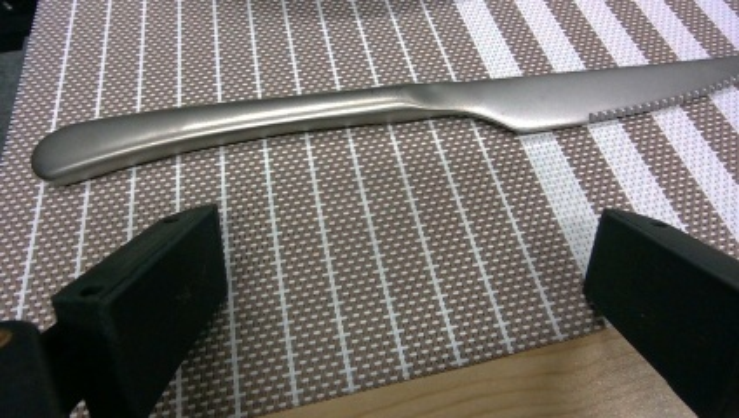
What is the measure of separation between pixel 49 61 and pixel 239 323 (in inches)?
4.63

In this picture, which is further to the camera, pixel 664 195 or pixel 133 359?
pixel 664 195

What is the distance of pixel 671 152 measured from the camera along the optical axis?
0.375ft

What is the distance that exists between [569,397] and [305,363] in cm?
6.1

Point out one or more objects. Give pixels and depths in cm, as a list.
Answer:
- knife (349,108): 11.4 cm

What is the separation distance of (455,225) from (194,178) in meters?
0.08

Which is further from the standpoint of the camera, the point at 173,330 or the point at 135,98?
the point at 135,98

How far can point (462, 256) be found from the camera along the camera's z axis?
0.10 m

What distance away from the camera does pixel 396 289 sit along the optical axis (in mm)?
96

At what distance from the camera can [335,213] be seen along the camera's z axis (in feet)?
0.35

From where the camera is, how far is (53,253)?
101 mm

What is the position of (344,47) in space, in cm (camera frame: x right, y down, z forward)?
(-0.9, -5.7, 13.2)

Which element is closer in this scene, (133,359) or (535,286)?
(133,359)

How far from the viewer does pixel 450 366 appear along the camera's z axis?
0.291 ft

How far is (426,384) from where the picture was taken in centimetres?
8.7

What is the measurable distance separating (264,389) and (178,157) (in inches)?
2.79

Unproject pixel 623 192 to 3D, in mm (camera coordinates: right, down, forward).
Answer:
(73, -5, 108)

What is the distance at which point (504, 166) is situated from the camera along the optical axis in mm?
112
